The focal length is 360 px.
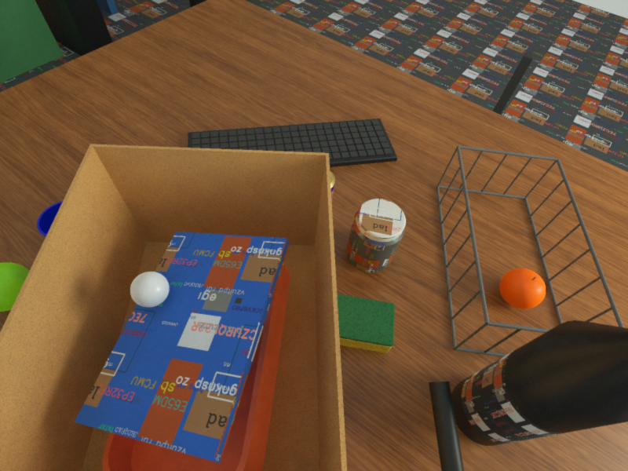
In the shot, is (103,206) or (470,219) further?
(470,219)

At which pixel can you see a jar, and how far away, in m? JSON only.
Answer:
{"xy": [375, 235], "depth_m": 0.541}

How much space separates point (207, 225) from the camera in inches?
23.46

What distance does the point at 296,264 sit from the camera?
627 mm

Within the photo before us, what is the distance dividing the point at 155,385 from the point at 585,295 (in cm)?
68.8

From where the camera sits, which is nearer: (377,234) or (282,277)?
(282,277)

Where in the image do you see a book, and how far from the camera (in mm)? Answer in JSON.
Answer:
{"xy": [190, 345], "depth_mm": 376}

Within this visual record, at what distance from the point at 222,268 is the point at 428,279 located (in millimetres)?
368

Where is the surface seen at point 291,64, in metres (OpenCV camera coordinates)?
(-0.060, -0.456, 0.972)

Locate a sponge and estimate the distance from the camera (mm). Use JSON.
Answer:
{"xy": [366, 323], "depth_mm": 538}

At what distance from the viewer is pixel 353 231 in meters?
0.576

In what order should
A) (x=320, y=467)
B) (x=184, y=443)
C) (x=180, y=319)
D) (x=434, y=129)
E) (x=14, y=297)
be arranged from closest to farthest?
1. (x=184, y=443)
2. (x=180, y=319)
3. (x=320, y=467)
4. (x=14, y=297)
5. (x=434, y=129)

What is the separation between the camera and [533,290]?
566 mm

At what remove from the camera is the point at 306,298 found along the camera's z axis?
1.941 feet

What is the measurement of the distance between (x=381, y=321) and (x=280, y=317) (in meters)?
0.161

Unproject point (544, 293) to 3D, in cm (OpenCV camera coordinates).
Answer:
(36.3, 9.2, 57.3)

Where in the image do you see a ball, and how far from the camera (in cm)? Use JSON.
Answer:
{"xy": [149, 289], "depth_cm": 38.9}

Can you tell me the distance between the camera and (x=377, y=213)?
56.4 centimetres

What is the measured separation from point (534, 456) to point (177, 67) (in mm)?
1071

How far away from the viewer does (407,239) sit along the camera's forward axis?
0.675 m

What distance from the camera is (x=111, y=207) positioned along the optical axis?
0.505 meters
